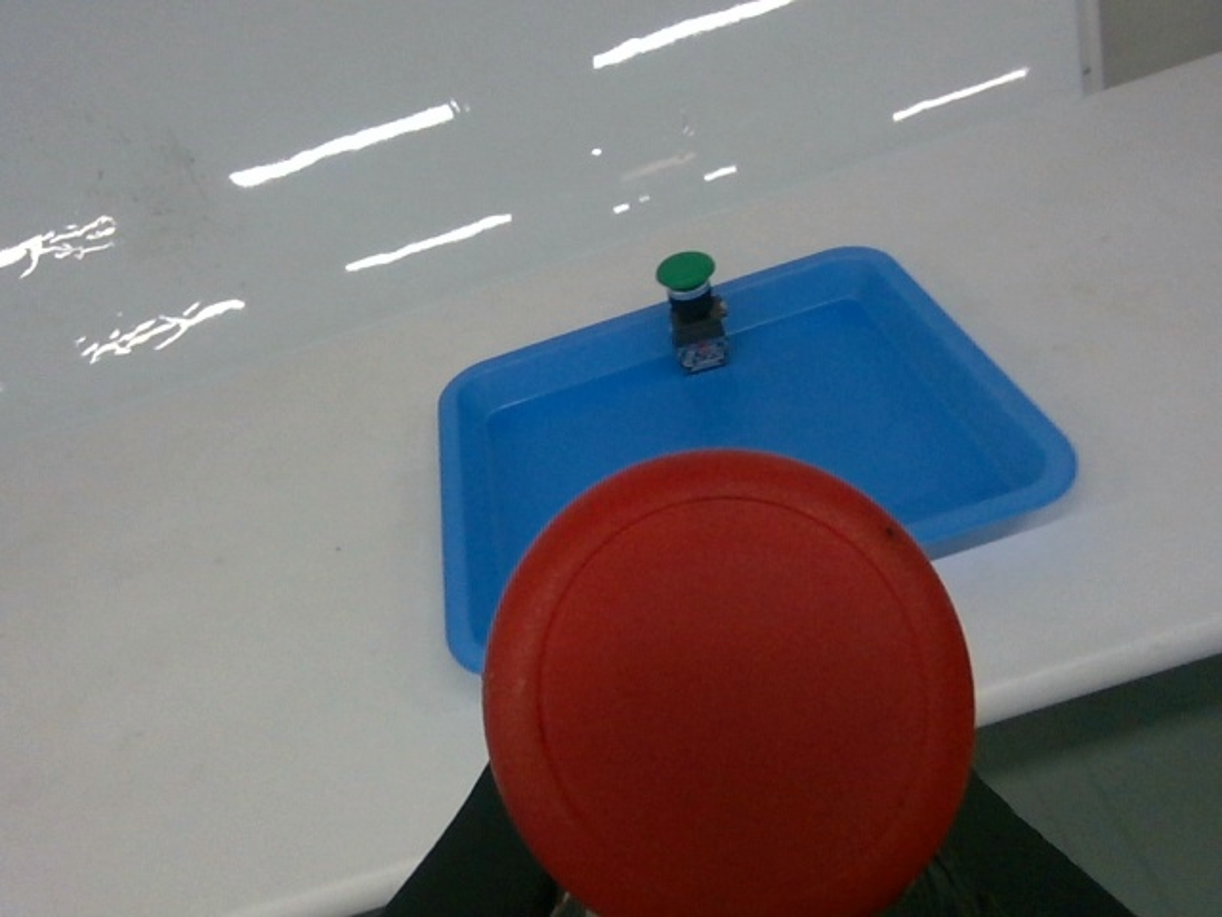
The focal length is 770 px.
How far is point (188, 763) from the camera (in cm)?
41.1
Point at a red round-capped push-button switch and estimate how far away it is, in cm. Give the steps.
Position in the image: (730, 677)
Opposite edges: (484, 683), (972, 683)
Size in the image = 972 - 484 = 488 px
Real size: about 3.9 cm
Distance from the camera = focal length * real size / size in the image = 770 * 3.9 / 488 = 6.2 cm
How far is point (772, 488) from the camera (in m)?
0.063
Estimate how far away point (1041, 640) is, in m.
0.341
